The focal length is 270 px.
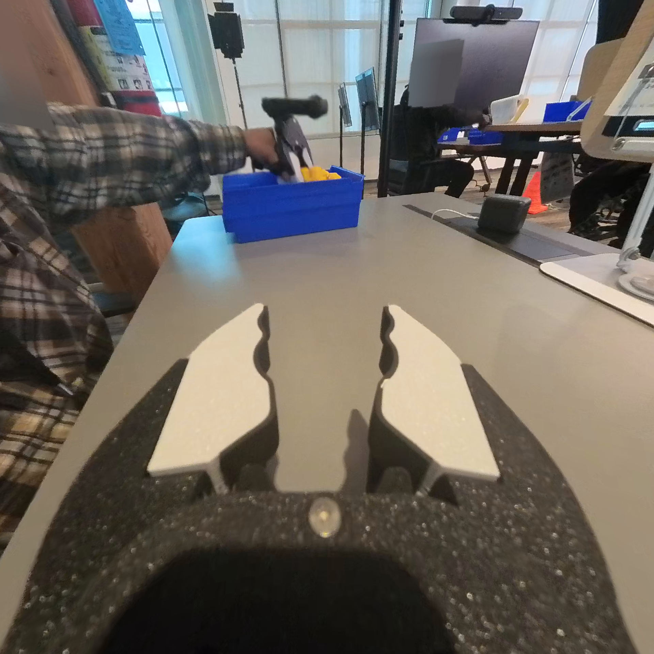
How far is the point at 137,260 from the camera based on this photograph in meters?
0.778

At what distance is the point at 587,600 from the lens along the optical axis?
43 millimetres

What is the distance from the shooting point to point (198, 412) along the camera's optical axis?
7.2 cm

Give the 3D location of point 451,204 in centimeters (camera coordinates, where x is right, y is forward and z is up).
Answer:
(33.6, 74.1, 33.1)

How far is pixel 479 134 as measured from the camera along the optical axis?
2207mm

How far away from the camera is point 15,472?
0.709 ft

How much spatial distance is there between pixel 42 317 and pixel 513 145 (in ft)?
8.168

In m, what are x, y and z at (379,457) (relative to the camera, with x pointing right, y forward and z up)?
(0.014, 0.075, -0.036)

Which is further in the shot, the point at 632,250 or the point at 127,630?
the point at 632,250

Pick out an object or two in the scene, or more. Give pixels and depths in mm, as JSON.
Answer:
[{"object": "blue bin", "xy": [290, 208], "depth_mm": 552}, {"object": "grey table", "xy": [460, 318], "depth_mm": 324}, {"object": "small dark box", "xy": [504, 212], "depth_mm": 531}, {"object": "white mat", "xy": [594, 286], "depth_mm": 359}]

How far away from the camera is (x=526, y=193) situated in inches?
124.83

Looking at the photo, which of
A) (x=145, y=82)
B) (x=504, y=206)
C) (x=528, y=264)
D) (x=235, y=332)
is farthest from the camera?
(x=145, y=82)

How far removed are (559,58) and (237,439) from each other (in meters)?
7.880

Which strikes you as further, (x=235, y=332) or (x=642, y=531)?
(x=642, y=531)

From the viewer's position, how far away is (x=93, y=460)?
61 millimetres

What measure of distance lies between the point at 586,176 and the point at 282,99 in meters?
2.583

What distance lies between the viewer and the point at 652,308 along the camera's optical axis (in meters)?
0.314

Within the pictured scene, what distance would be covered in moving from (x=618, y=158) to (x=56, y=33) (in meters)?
0.964
